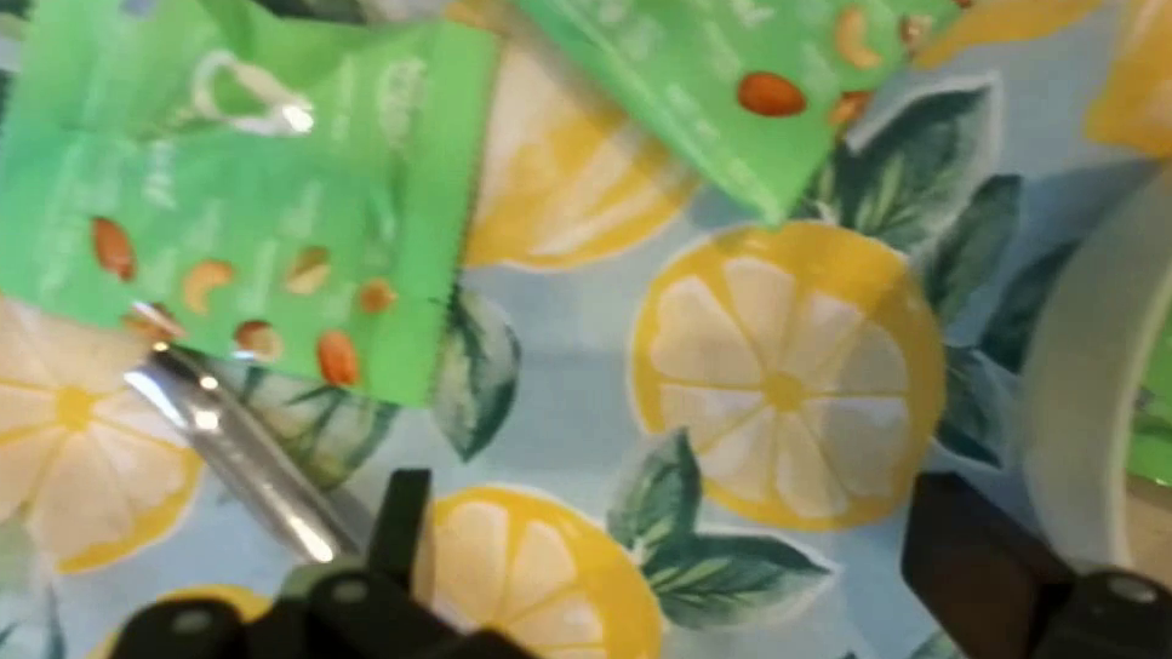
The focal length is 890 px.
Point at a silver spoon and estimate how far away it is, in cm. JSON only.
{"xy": [251, 454], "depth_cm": 21.7}
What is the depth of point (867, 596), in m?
0.229
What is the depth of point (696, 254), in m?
0.212
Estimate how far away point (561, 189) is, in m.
0.208
